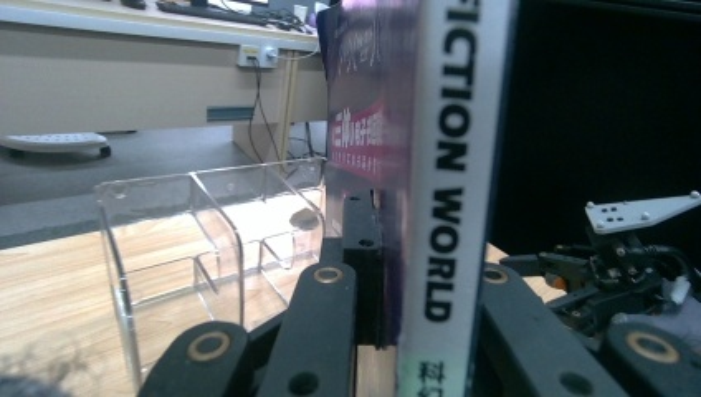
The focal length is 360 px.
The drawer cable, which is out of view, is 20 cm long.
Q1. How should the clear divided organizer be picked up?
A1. Gently, by its outer walls.

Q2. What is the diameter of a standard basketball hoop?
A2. 18 inches, about 46 cm.

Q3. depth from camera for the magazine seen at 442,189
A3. 4.9cm

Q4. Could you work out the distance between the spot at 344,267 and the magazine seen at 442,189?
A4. 3.5cm

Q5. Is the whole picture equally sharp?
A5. No, the bottom left corner has a blurry patch, while the gripper is fairly clear.

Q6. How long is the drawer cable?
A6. The drawer cable is 20 cm long.

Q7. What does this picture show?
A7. A black gripper is holding a magazine or book upright over a wooden table, with a clear divided organizer beside it and an office in the background.

